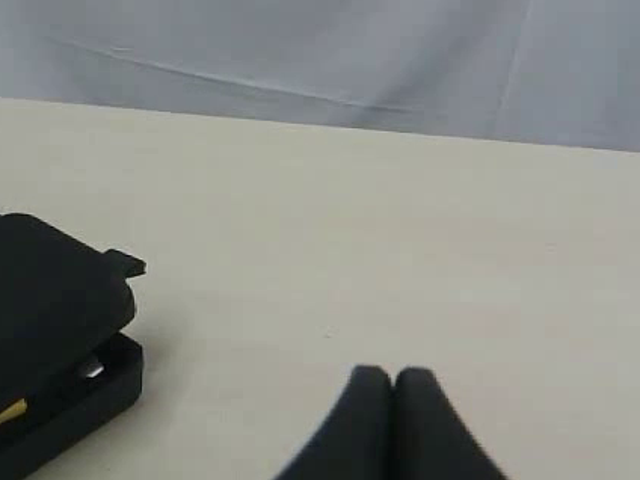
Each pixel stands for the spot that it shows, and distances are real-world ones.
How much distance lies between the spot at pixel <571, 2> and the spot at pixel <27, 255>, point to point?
Roughly 82.1 cm.
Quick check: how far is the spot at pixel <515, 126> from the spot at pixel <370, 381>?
Roughly 100.7 cm.
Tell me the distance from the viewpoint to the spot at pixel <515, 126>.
Roughly 106.3 cm.
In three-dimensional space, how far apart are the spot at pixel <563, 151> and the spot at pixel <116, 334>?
Roughly 44.8 cm.
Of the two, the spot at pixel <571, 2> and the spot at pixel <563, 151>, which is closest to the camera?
The spot at pixel <563, 151>.
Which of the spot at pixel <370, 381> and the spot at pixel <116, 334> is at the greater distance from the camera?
The spot at pixel <116, 334>.
